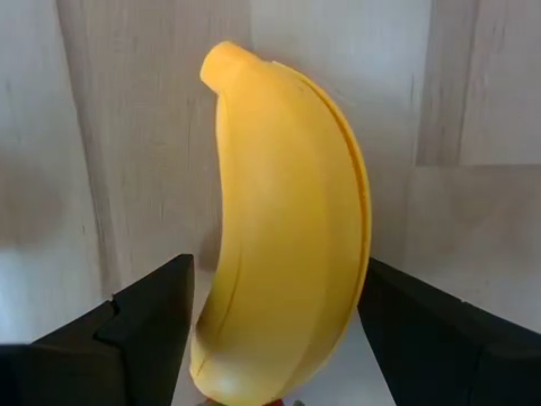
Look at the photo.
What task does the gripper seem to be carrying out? It seems to be picking up or holding a toy banana over a wooden surface.
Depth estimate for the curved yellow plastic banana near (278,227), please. 7.8 cm
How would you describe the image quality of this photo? The photo is well lit but slightly soft, with little fine detail.
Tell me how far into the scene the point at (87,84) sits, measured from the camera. 9.3 cm
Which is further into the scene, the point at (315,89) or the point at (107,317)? the point at (315,89)
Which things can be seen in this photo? A yellow toy banana, two black gripper fingers, a light wooden surface and a small bit of something red at the bottom edge.
